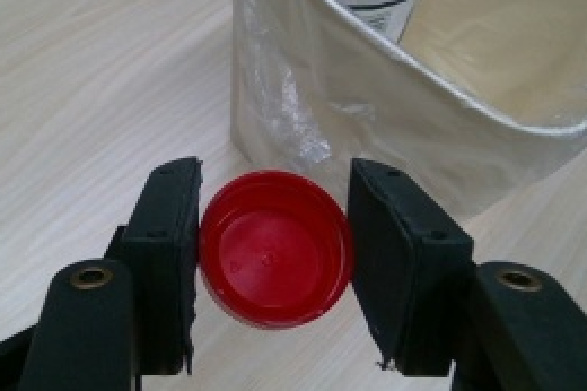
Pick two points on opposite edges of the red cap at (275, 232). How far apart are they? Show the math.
Real size ≈ 2.9 cm
Edge pixels: (275, 172), (275, 328)
Size in the image = 328 − 172 = 156 px
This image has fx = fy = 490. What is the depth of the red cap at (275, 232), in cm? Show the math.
Distance = focal length × real size ÷ size in the image = 490 × 2.9 ÷ 156 = 9.1 cm
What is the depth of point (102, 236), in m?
0.273
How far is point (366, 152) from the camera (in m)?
0.187
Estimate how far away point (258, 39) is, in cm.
20.1
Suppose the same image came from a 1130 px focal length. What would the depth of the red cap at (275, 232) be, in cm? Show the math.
Distance = focal length × real size ÷ size in the image = 1130 × 2.9 ÷ 156 = 21.0 cm
